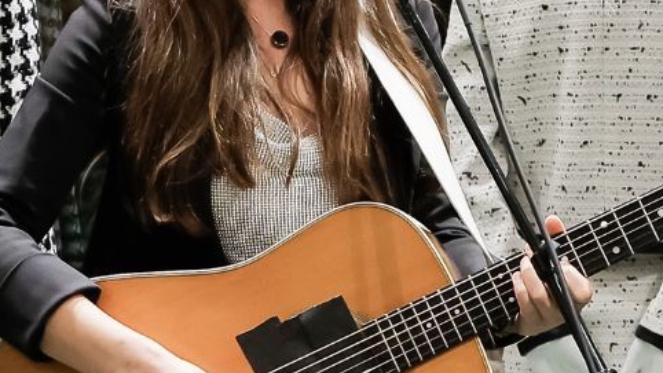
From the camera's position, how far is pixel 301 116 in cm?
154

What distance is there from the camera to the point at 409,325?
1.54 meters

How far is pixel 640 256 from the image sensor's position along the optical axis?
2113 millimetres

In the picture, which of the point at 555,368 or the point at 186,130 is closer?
the point at 186,130

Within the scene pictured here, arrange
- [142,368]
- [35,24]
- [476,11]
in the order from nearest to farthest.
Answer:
[142,368]
[35,24]
[476,11]

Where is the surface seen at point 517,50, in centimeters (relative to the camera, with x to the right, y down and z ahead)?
(31, -22, 213)

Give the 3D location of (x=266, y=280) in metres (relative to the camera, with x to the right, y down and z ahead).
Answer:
(-0.08, 0.11, 1.55)

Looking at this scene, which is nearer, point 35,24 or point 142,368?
point 142,368

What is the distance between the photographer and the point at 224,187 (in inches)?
60.7

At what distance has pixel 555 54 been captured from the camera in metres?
2.11

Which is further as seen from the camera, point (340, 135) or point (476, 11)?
point (476, 11)

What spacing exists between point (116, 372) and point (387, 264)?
13.7 inches

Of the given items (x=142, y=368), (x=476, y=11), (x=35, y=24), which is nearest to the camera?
(x=142, y=368)

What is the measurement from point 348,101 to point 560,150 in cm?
67

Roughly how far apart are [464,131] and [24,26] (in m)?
0.79

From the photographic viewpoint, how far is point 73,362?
1.43m

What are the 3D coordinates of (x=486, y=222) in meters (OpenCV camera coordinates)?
(0.25, 0.06, 2.14)

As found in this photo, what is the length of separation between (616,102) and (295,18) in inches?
27.7

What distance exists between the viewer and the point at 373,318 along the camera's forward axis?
1.56 metres

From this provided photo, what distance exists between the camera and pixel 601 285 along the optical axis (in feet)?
6.94

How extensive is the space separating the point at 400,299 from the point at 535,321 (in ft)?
0.54

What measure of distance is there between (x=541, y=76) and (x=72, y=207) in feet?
2.93

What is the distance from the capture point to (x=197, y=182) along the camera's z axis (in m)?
1.52
